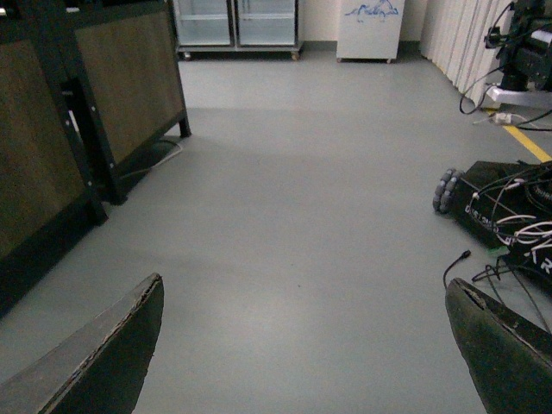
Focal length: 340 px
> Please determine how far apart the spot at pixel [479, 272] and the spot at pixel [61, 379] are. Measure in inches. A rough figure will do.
40 in
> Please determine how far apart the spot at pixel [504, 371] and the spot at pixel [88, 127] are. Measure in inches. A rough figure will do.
49 in
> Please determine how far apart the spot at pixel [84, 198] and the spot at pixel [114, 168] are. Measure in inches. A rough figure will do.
6 in
